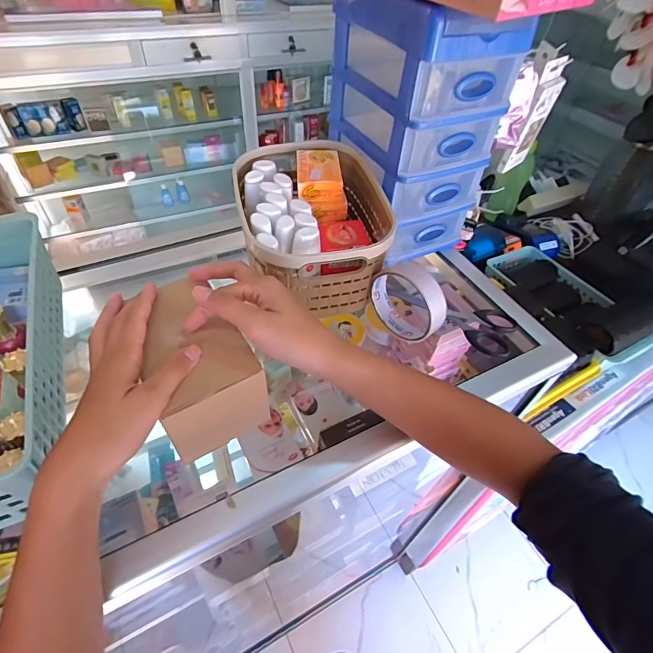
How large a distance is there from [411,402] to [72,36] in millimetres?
1760

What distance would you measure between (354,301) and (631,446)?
156.3 cm

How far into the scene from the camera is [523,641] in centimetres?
111.1

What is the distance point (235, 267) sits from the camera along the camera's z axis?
0.35 m

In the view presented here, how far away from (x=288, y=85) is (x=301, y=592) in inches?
69.77

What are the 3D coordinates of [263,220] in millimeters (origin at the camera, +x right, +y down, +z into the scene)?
(-64, -109, 413)

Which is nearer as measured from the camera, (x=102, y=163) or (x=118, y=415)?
(x=118, y=415)

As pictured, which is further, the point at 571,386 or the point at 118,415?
the point at 571,386

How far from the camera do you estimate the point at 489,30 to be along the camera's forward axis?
0.37 metres

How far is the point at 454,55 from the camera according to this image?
383 mm

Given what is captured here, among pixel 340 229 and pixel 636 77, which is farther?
pixel 636 77

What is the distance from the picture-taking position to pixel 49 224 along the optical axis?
1.89 m

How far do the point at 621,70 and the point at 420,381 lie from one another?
97.1 centimetres

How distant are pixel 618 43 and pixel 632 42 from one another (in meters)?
0.03

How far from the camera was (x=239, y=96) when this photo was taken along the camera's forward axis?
1555 mm

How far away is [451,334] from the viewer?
519 mm

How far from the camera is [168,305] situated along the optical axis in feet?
1.17

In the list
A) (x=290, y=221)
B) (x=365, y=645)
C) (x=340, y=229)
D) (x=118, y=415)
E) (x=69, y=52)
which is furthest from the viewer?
(x=69, y=52)

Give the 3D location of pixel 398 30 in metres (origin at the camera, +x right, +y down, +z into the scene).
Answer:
(0.067, -0.273, 0.372)

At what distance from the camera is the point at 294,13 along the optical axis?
155.7cm

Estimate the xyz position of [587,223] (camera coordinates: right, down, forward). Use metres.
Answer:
(0.669, -0.263, 1.032)

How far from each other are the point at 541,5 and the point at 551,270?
1.967ft

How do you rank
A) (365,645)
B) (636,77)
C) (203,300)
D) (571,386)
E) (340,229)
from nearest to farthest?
1. (203,300)
2. (340,229)
3. (571,386)
4. (636,77)
5. (365,645)
